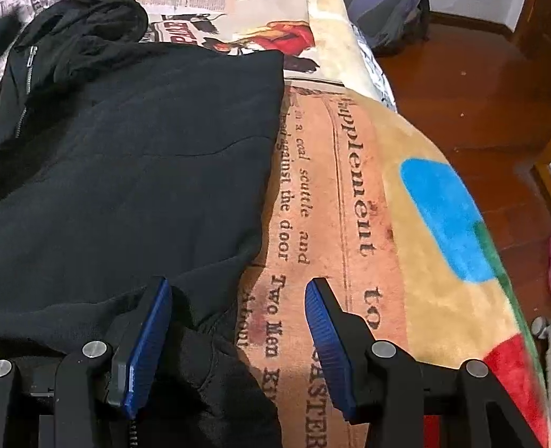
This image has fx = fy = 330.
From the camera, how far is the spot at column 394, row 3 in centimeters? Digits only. 101.9
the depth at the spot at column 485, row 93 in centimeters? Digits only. 113.1
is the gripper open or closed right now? it's open
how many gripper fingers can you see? there are two gripper fingers in view.
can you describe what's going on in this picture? a gripper is reaching over a colorful fabric that has an orange section printed with dark text, plus patches of yellow, blue, red and green. a piece of dark, wrinkled cloth lies on top of it on the left. a reddish-brown surface shows at the upper right.
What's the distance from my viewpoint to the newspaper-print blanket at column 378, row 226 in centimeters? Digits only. 19.5
